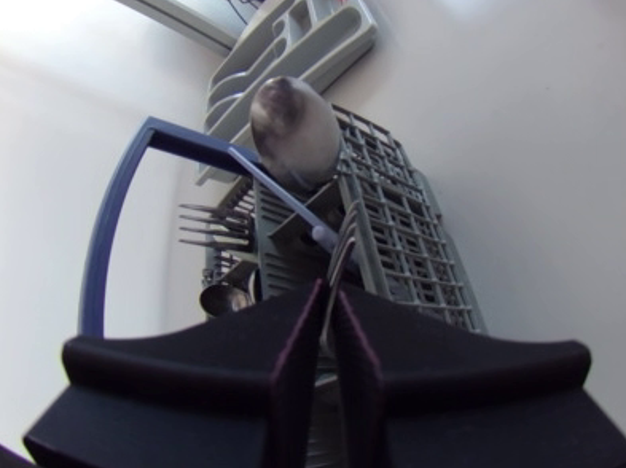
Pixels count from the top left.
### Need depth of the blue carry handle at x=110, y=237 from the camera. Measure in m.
Approx. 0.141 m

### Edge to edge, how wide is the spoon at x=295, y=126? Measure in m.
Approx. 0.038 m

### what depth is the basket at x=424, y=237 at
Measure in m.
Approx. 0.199 m

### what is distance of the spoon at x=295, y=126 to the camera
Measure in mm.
Approx. 140 mm

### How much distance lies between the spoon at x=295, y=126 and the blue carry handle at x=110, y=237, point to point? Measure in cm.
Approx. 9.6 cm

